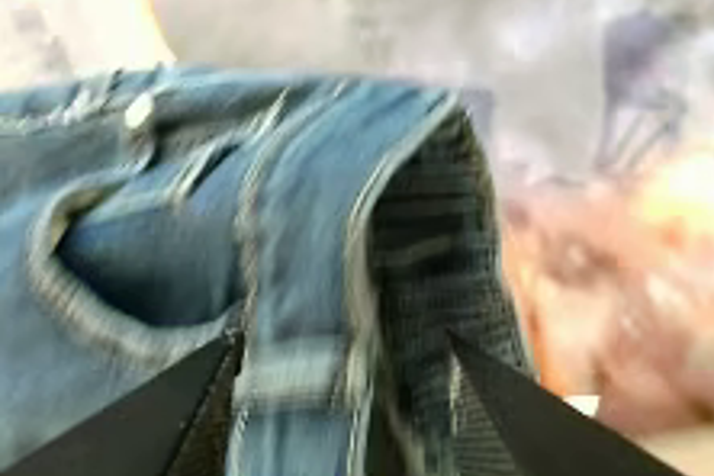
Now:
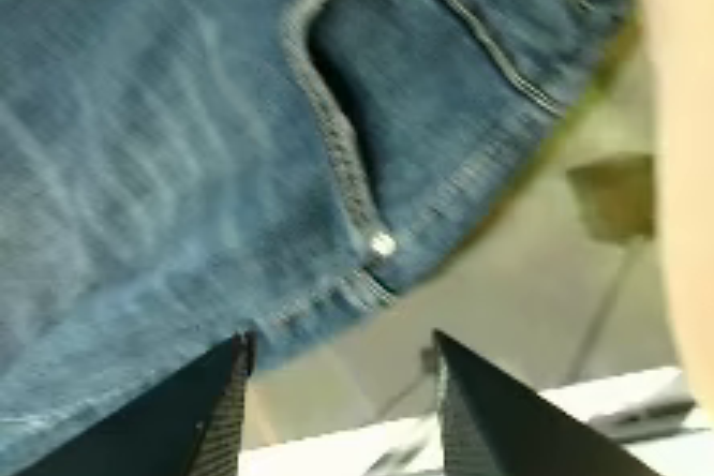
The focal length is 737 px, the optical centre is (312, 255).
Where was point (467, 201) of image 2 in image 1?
out of view
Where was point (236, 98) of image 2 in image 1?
out of view
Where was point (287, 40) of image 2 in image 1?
out of view
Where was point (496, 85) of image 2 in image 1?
out of view
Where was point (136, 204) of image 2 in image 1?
out of view
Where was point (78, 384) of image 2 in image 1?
out of view
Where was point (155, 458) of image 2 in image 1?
on the gripper
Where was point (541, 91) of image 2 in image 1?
out of view
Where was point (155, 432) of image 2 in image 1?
on the gripper
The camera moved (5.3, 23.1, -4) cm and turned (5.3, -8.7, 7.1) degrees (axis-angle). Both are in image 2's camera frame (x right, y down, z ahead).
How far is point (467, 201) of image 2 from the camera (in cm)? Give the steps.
Match in image 1: out of view, so can't triangulate
Depth by eye ≈ 26.3 cm
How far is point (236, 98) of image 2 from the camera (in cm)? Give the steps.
Match in image 1: out of view, so can't triangulate
Depth by eye ≈ 30.6 cm
